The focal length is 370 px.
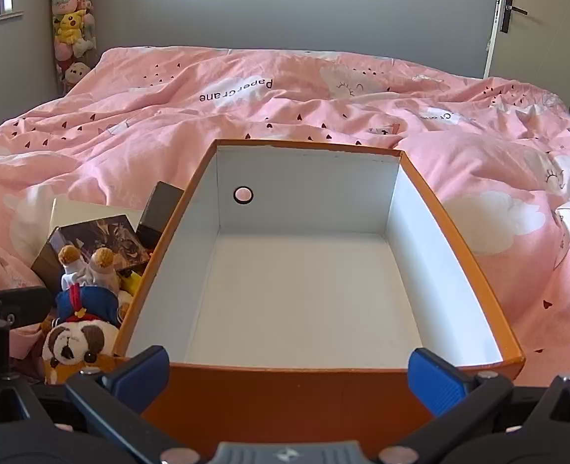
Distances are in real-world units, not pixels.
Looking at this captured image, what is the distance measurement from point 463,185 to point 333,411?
15.14 inches

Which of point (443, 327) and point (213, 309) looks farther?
point (213, 309)

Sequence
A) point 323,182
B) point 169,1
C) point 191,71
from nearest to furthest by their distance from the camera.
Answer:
point 323,182 < point 191,71 < point 169,1

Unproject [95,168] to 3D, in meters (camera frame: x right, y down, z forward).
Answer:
(-0.258, -0.090, 0.457)

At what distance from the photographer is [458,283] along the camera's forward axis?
0.825 ft

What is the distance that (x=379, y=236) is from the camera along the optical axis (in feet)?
1.48

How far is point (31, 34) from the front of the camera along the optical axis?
147.4 centimetres

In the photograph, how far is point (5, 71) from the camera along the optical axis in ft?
4.43

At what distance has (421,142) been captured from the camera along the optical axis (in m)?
0.55

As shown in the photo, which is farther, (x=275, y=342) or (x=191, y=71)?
(x=191, y=71)

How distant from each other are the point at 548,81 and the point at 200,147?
2.32m

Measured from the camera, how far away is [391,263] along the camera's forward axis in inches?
16.12

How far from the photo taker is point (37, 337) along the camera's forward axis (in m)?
0.22

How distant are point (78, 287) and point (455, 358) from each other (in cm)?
28.3

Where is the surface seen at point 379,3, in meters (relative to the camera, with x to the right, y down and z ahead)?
(0.515, -1.287, 1.757)

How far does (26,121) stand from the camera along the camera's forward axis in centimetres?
61.3

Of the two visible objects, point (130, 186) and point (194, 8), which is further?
point (194, 8)

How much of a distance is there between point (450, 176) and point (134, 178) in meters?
0.41

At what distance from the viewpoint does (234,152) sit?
401 millimetres

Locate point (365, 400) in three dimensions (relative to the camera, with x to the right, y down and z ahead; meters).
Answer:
(0.035, 0.072, 0.146)

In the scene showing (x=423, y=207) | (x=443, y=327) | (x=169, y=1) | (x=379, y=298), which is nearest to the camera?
(x=443, y=327)

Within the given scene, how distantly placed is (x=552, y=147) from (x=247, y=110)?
751 millimetres

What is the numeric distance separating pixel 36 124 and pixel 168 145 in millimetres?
374
